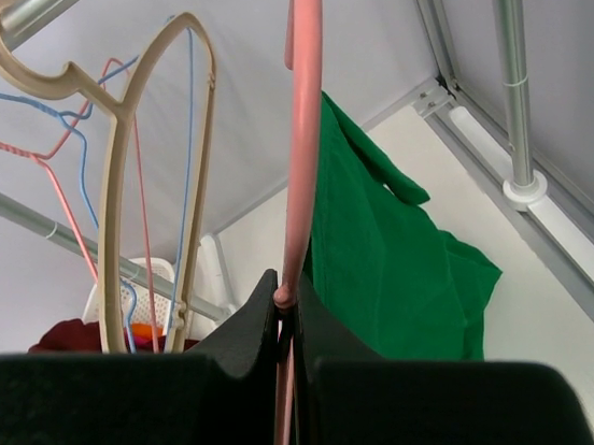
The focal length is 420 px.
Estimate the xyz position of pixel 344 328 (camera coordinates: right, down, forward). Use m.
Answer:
(0.011, 0.024, 0.093)

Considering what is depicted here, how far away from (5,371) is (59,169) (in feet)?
2.33

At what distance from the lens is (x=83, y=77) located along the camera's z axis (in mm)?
311

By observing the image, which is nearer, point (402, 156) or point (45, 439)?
point (45, 439)

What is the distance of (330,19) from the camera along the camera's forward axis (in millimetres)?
627

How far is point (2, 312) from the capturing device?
83.9 cm

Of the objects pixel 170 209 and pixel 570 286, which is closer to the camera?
pixel 570 286

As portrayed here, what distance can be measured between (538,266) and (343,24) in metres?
0.44

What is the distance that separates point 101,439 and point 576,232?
63.7 cm

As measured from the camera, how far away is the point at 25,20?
26.1 centimetres

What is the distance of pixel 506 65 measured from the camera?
1.279 ft

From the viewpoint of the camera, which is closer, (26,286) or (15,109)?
(15,109)

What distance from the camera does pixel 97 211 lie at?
0.74 m

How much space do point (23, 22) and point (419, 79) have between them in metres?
0.66

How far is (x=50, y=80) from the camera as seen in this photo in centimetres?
28.5

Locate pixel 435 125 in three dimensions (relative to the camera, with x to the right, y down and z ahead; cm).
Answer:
(23.7, -16.7, 72.4)

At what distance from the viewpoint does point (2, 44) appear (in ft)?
0.86
